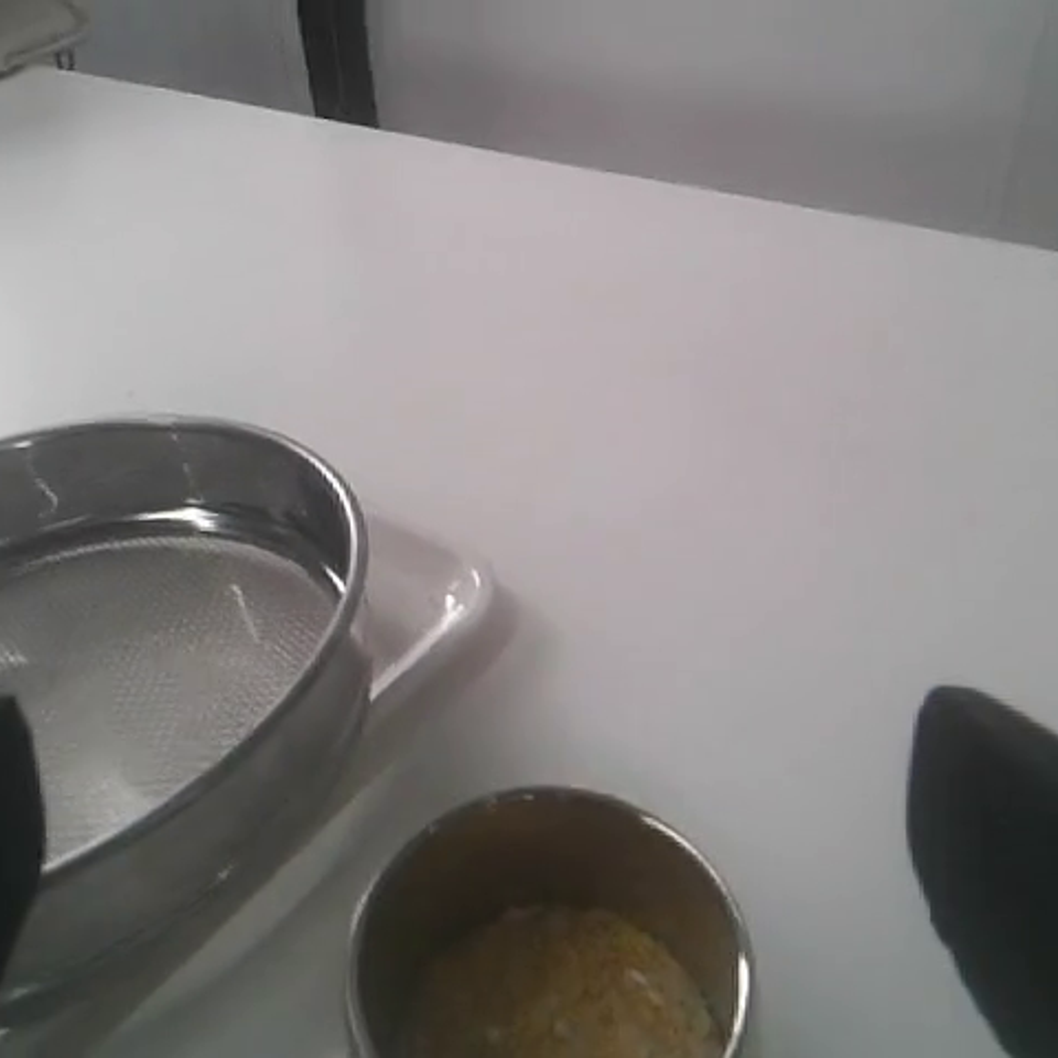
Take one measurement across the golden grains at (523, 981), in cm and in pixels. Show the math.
Physical size ≈ 5.4 cm
Endpoints: (422, 981), (695, 981)
Size in the image = 695 - 422 = 273 px
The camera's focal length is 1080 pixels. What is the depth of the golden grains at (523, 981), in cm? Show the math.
Depth = focal length × physical size / size in the image = 1080 × 5.4 / 273 = 21.4 cm
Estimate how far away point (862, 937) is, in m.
0.103
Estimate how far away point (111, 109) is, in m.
0.911
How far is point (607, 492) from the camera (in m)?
0.422
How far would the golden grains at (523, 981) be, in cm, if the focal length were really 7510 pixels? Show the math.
Depth = focal length × physical size / size in the image = 7510 × 5.4 / 273 = 148.5 cm
